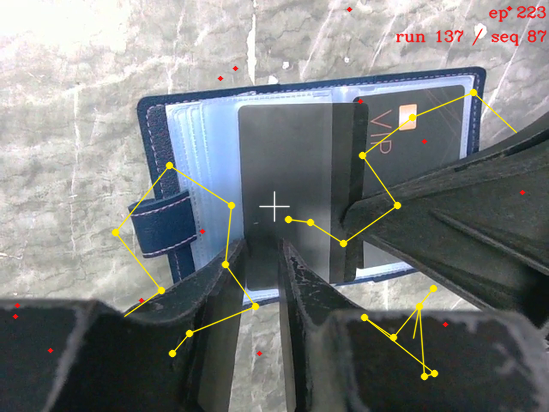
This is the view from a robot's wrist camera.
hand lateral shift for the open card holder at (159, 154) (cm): left by 4.7
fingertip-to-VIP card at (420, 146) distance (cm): 8.4
